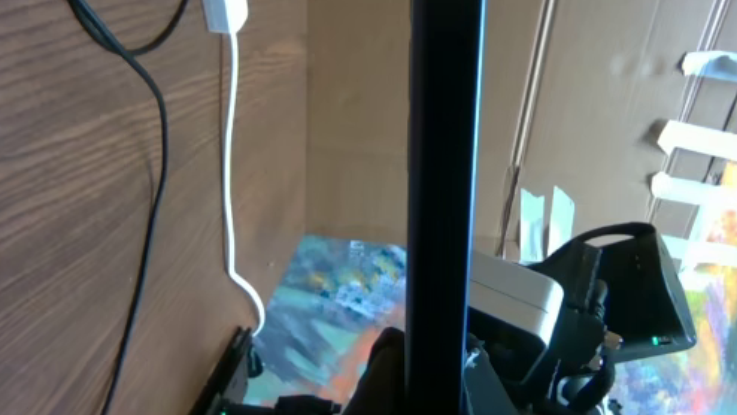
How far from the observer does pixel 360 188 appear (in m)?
1.057

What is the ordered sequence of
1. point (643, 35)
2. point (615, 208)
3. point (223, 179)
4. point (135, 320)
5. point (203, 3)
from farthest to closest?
point (615, 208) > point (643, 35) > point (223, 179) > point (203, 3) > point (135, 320)

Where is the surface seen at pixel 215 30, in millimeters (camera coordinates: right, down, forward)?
(-156, -182, 512)

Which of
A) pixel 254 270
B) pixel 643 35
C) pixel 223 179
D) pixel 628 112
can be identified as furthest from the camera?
pixel 628 112

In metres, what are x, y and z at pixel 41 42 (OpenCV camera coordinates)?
(-0.193, -0.098, 0.301)

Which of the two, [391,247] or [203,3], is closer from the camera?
[203,3]

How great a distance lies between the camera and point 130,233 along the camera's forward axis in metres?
0.419

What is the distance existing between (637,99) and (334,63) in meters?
0.602

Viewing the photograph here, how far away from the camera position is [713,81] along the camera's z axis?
880 millimetres

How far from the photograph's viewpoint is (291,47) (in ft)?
2.723

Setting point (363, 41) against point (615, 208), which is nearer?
point (363, 41)

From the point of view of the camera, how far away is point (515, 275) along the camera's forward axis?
16.0 centimetres

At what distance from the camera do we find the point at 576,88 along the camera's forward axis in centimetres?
91.6

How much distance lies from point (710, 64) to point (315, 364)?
113.8cm

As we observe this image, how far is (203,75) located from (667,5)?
821 mm

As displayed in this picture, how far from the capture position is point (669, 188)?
0.983 metres

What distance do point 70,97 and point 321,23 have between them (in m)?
0.660

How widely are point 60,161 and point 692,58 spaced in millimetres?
1012

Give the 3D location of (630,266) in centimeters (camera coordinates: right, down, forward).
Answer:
(13.1, 2.9, 23.1)

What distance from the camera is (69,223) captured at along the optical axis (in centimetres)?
34.5

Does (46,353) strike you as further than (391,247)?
No

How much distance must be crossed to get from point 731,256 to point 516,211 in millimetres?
515

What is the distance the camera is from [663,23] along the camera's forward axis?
849 millimetres
